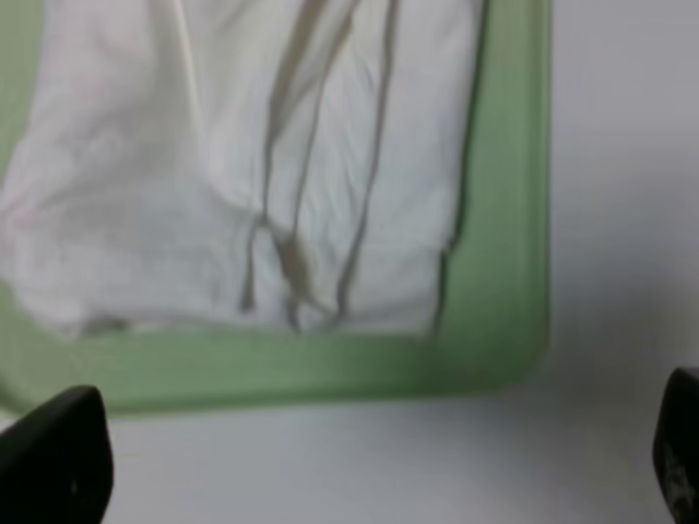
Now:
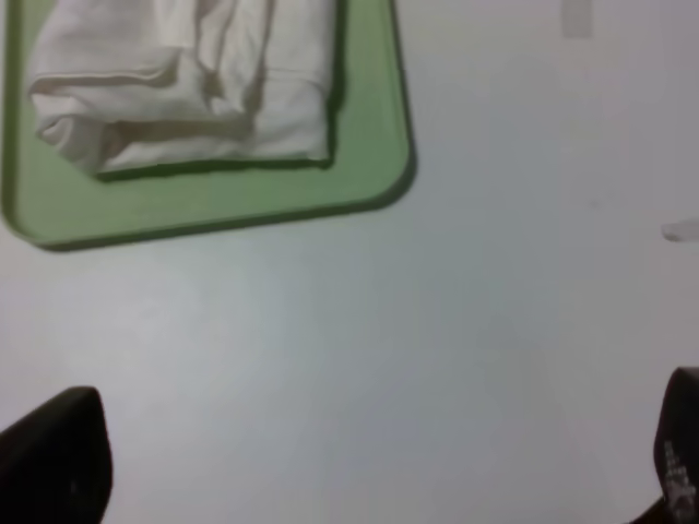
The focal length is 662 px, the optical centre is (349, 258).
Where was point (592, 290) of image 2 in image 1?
out of view
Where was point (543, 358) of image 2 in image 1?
out of view
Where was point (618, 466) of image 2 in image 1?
out of view
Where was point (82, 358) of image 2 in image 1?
out of view
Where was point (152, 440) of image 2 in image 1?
out of view
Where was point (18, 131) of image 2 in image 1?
out of view
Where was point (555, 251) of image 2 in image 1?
out of view
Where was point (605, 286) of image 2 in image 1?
out of view
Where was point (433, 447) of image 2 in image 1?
out of view
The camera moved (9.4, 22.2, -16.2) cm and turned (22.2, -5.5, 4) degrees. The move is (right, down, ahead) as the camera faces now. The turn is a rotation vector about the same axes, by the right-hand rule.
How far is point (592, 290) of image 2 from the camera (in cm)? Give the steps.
Same point in image 1: out of view, so can't triangulate
Depth ≈ 39.8 cm
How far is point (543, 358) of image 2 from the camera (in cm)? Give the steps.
Same point in image 1: out of view, so can't triangulate
Depth ≈ 38.9 cm
